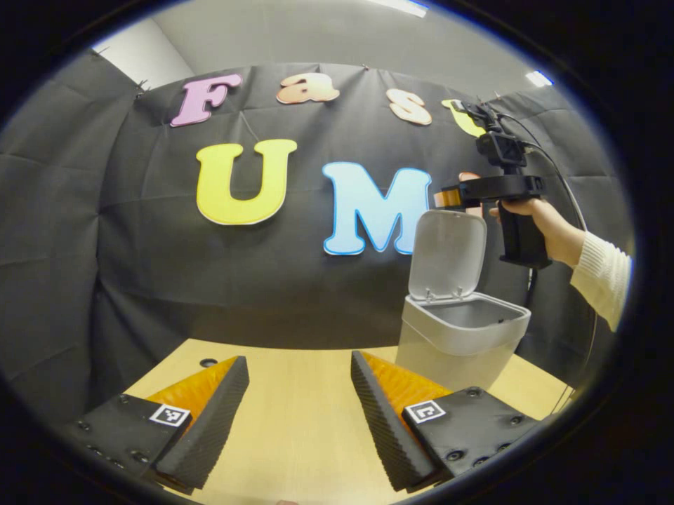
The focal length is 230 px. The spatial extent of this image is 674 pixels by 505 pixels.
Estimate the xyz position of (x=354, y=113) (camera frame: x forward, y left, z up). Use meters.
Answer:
(0.750, -0.101, 0.638)

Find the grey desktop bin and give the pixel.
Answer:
[458,337]

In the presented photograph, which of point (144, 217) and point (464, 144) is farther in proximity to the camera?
point (464, 144)

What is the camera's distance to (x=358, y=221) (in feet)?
2.407

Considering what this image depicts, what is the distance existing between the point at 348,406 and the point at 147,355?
0.792 metres

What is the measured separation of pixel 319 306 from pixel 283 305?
0.119m

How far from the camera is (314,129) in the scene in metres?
0.711

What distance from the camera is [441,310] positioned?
467mm

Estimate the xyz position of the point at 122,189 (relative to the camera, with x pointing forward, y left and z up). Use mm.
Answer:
(524, 791, 293)

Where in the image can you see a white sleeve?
(602, 277)

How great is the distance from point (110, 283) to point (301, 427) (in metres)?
0.866

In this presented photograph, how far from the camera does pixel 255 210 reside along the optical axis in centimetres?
66.1

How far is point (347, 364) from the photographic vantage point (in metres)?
0.641

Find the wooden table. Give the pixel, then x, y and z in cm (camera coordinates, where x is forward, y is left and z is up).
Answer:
[297,428], at (33.4, 5.9, -42.6)

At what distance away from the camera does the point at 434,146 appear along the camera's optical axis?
79.3cm

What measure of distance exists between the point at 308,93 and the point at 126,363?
1529 millimetres

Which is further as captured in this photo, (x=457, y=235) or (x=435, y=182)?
(x=435, y=182)

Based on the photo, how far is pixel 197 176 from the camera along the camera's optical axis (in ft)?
2.012

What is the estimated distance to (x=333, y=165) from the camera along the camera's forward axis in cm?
71.0

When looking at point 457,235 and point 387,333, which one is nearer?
point 457,235
